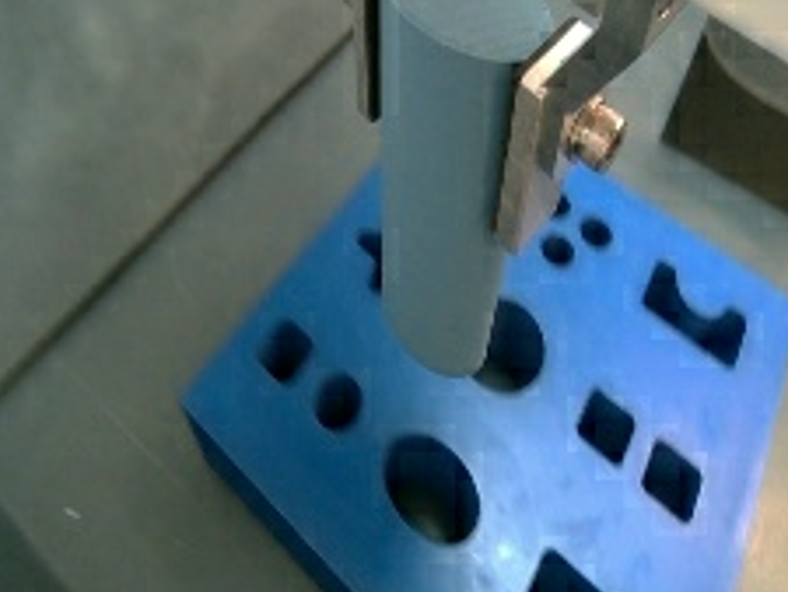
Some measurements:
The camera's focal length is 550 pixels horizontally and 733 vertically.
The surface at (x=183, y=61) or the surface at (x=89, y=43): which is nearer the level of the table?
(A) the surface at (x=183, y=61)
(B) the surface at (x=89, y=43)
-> A
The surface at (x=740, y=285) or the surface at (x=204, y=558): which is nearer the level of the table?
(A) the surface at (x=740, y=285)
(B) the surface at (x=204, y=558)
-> B
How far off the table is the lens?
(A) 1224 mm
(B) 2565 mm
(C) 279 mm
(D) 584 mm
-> C
